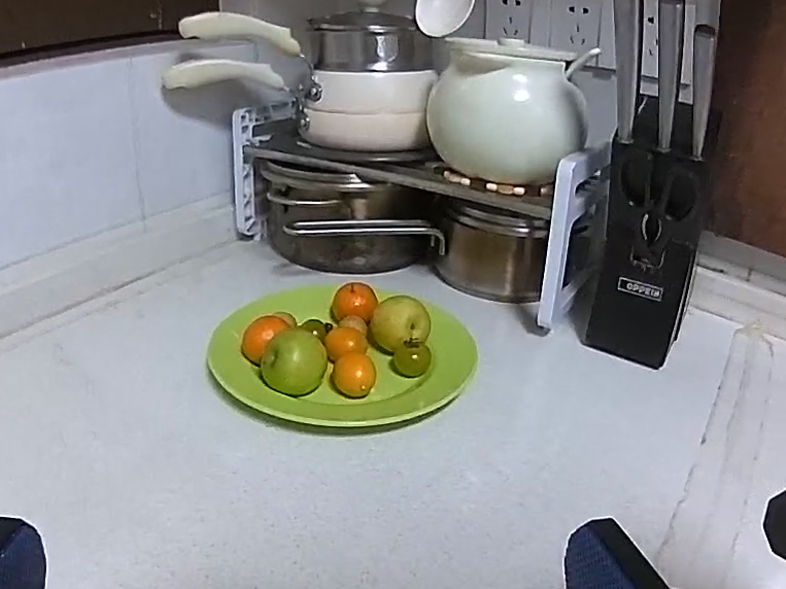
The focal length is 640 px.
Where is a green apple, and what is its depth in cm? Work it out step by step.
Pixel: (292, 366)
Opposite edges: (284, 393), (304, 331)
Size in the image = √((304 - 284)² + (393 - 331)²) = 65 px
Real size ≈ 4.9 cm
Distance from the camera = focal length × real size / size in the image = 640 × 4.9 / 65 = 48.2 cm
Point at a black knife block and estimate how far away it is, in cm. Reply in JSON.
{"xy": [658, 189], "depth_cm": 44.7}
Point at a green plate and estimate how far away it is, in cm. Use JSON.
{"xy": [395, 399], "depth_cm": 46.4}
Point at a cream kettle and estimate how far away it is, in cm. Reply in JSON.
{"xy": [504, 110], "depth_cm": 50.3}
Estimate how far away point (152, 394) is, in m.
0.496
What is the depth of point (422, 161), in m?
0.623
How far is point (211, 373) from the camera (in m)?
0.522
